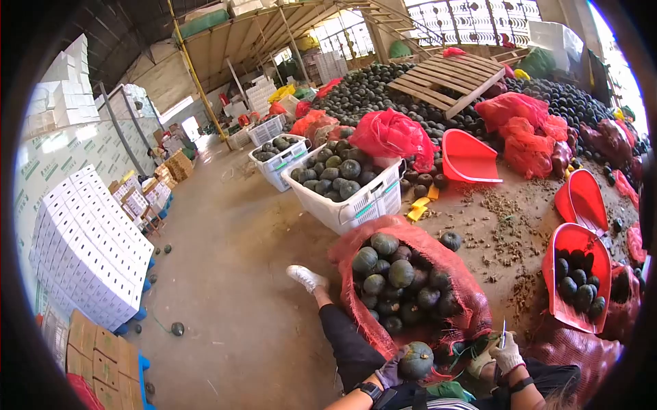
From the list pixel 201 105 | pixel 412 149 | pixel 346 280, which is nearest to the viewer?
pixel 346 280

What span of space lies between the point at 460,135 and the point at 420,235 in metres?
0.74

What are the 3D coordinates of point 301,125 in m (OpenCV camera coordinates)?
(-0.342, -0.772, 2.038)

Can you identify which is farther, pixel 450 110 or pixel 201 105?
pixel 201 105

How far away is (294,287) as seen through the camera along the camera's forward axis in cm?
103.0

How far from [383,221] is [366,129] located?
49.0 centimetres

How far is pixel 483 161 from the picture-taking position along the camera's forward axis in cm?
104.7

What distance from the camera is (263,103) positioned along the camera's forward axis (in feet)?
13.60

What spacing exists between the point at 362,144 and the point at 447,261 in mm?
711

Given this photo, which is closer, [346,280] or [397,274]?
[397,274]

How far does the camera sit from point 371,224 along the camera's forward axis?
0.92 meters

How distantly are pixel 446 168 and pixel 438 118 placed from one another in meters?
0.74

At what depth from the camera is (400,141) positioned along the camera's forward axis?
0.96 metres

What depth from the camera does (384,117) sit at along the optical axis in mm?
1021

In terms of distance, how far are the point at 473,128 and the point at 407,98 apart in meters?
0.78

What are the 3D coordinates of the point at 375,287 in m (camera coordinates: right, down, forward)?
(0.152, 0.328, 0.748)

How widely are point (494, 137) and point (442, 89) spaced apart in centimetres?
87.7

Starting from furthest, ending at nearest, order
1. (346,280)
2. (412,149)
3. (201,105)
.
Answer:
(201,105) → (412,149) → (346,280)

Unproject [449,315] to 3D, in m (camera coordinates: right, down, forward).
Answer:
(0.398, 0.396, 0.576)

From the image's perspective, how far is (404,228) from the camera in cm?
84.8

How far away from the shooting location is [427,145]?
996mm

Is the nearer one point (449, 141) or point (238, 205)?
point (449, 141)

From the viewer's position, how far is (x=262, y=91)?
4.18 meters
